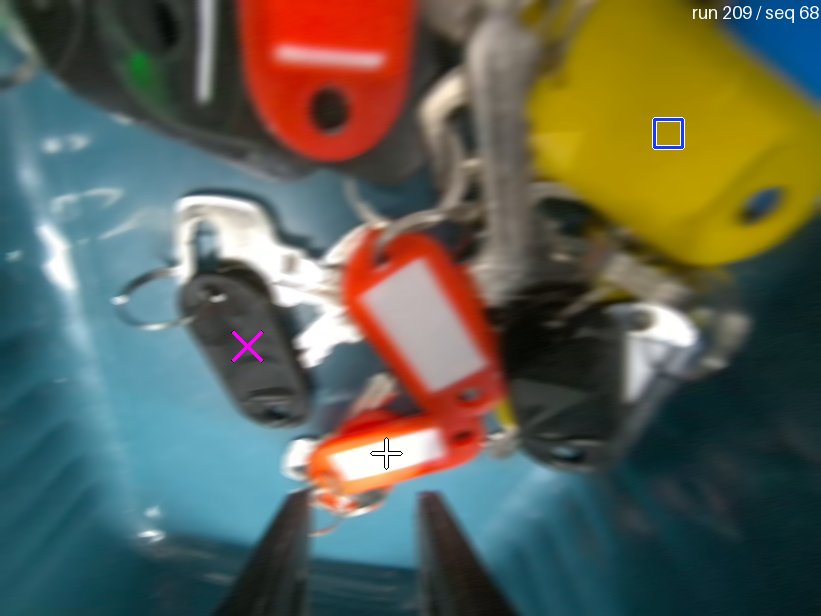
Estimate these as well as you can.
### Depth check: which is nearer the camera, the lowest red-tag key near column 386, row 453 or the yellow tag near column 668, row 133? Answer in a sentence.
The yellow tag is nearer.

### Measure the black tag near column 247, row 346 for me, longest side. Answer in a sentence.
I'd say 44 mm.

